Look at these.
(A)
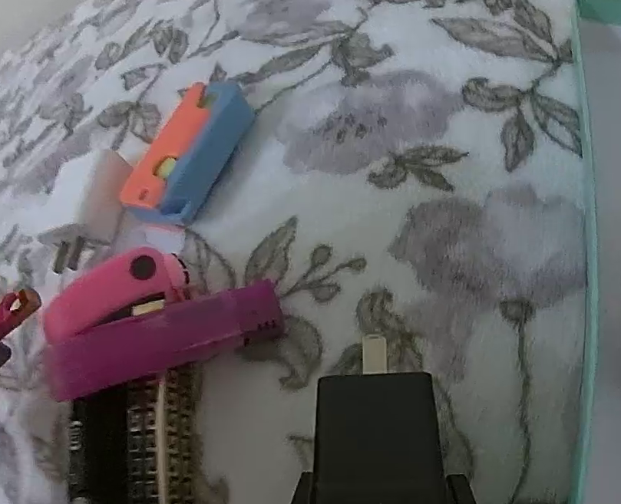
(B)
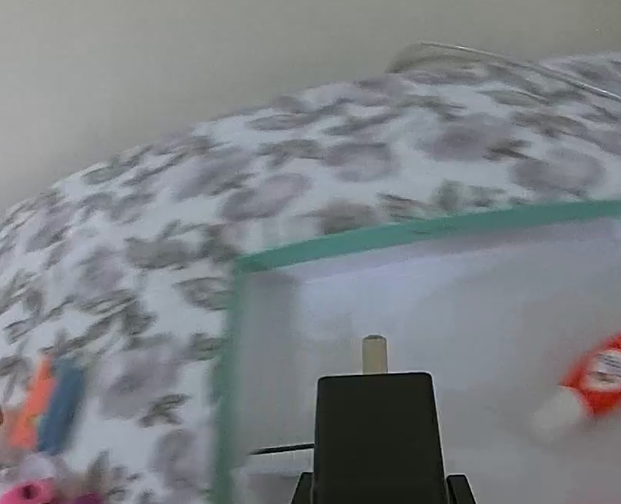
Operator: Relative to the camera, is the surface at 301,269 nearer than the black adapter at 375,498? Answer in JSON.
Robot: {"value": false}
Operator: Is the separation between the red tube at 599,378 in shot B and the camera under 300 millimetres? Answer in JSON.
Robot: {"value": true}
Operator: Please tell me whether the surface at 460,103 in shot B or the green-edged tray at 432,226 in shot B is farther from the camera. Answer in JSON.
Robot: {"value": "surface at 460,103 in shot B"}
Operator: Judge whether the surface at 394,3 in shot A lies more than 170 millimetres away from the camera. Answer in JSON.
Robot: {"value": true}
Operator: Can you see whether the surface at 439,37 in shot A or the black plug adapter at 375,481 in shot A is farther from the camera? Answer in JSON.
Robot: {"value": "surface at 439,37 in shot A"}
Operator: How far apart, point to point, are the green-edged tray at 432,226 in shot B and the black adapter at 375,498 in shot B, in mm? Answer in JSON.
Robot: {"value_mm": 198}
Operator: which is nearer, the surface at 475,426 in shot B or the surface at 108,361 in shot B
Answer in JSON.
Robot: {"value": "surface at 475,426 in shot B"}
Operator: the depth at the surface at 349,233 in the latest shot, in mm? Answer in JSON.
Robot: {"value_mm": 271}
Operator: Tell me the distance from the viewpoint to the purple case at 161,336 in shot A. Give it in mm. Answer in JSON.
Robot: {"value_mm": 143}
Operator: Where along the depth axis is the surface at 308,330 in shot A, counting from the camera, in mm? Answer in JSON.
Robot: {"value_mm": 155}
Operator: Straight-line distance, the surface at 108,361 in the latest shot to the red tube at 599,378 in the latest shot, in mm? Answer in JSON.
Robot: {"value_mm": 305}
